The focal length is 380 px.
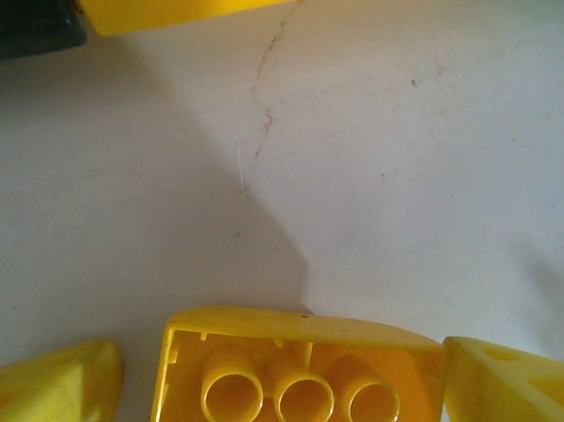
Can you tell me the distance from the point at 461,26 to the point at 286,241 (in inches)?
3.17

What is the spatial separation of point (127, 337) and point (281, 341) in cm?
4.2

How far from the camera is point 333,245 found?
10.4 centimetres

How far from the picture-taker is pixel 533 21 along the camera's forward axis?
0.12 metres

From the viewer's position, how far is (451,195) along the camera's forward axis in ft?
0.36

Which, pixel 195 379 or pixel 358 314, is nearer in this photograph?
pixel 195 379

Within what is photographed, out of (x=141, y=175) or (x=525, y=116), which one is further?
(x=525, y=116)

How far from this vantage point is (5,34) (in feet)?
0.20

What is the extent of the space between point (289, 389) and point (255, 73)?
3.06 inches

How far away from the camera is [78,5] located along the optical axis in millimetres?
63

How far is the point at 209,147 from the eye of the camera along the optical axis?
0.320ft

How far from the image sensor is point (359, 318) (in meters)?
0.11

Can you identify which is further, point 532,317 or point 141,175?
point 532,317

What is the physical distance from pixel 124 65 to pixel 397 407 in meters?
0.10

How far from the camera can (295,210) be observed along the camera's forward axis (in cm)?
10.2

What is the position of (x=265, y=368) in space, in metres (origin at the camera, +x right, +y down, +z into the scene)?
(-0.004, 0.036, 0.086)

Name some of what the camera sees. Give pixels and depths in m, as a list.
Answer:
- upturned yellow brick [301,376]: 0.080 m

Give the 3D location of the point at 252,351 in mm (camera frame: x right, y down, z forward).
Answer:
(-7, 32, 86)
